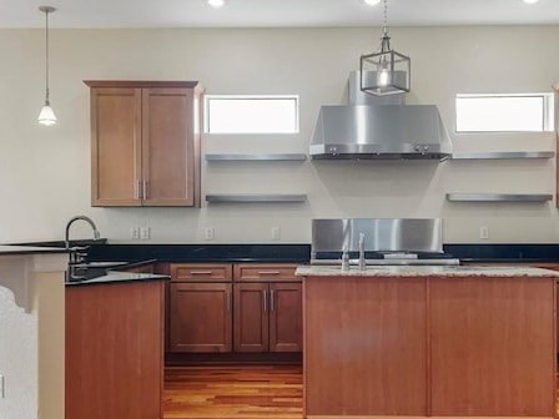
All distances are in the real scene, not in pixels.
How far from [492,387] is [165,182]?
10.5 ft

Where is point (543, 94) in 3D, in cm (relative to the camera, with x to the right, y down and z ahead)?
(247, -108, 534)

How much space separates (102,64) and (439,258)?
141 inches

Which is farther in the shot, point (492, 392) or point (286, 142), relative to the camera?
point (286, 142)

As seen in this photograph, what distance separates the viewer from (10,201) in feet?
18.4

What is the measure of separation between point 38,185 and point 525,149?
4569 millimetres

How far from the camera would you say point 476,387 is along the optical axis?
3.29 metres

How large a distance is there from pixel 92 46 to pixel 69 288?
3.43 meters

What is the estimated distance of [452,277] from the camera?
131 inches

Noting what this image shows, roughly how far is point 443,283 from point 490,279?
10.8 inches

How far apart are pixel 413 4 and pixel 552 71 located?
5.10 feet

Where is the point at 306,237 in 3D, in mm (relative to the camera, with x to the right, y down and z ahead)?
(255, 265, 5442)

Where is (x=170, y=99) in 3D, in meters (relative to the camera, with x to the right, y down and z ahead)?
(-0.95, -0.96, 5.17)

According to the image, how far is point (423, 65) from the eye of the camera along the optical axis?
5.41 m

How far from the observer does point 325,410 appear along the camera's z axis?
11.1 feet

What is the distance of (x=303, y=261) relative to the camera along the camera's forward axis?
504 cm

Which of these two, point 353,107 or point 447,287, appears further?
point 353,107

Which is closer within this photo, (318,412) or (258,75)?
(318,412)

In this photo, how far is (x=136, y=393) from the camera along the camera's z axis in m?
3.05

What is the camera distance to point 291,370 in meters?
4.76

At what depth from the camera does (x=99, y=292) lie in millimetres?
2920
